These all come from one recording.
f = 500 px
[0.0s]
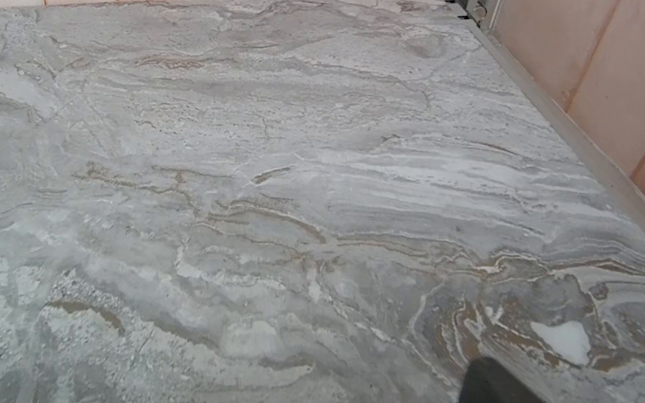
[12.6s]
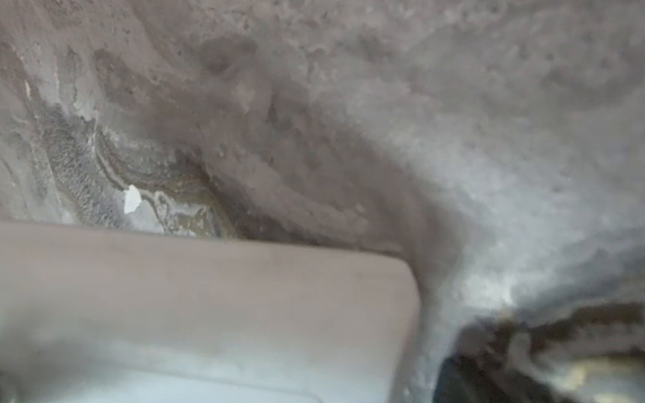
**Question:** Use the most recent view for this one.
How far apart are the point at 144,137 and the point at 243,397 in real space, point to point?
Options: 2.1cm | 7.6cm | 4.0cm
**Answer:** 7.6cm

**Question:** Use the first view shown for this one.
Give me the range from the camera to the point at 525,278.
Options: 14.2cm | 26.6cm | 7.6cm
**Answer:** 26.6cm

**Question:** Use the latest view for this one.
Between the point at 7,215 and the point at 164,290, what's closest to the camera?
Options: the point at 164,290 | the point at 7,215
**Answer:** the point at 164,290

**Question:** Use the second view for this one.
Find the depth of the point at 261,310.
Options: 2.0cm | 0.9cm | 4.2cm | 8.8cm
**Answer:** 8.8cm

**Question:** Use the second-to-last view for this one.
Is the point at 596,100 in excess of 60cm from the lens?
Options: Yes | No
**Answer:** No

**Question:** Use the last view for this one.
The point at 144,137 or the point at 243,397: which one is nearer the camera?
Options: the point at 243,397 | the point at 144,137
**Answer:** the point at 243,397

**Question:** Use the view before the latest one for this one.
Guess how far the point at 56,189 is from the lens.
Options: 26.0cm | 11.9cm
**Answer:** 26.0cm

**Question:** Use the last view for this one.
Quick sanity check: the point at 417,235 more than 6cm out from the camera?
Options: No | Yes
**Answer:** Yes

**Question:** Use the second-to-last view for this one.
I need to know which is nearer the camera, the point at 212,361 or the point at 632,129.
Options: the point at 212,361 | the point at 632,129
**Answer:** the point at 212,361

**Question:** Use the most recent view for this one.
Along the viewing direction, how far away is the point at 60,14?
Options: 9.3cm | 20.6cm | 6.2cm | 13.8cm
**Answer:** 13.8cm

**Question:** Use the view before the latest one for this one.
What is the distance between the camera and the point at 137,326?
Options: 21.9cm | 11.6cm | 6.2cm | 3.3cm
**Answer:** 21.9cm

